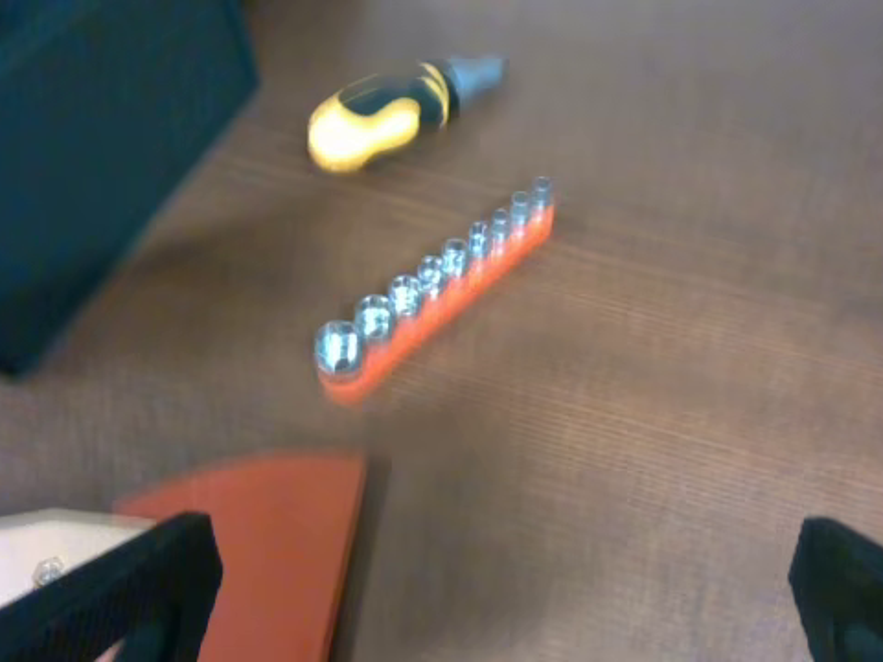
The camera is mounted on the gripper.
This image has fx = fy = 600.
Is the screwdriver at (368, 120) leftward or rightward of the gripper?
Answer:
left
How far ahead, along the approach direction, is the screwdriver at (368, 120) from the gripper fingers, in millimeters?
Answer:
195 millimetres
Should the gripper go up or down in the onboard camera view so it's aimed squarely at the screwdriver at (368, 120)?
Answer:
up
